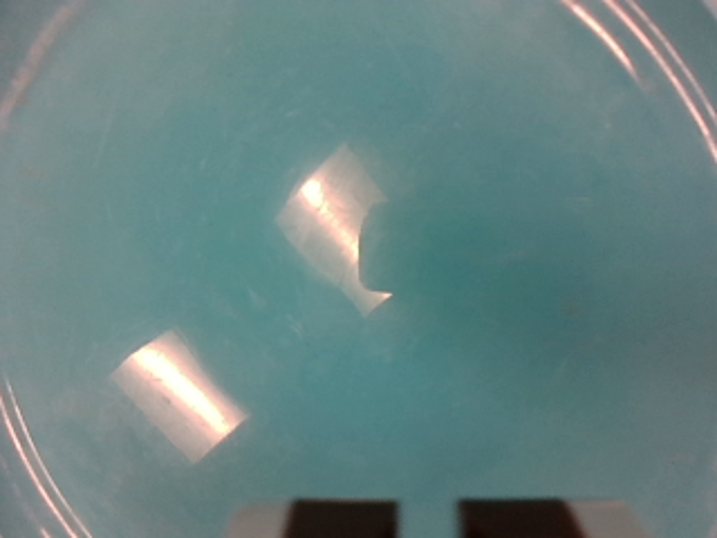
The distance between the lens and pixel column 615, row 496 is 112 mm.
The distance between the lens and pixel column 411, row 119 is 114 mm.
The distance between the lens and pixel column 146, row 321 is 140 mm.
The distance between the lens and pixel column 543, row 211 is 109 mm.
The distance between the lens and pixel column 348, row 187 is 120 mm.
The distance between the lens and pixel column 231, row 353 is 134 mm.
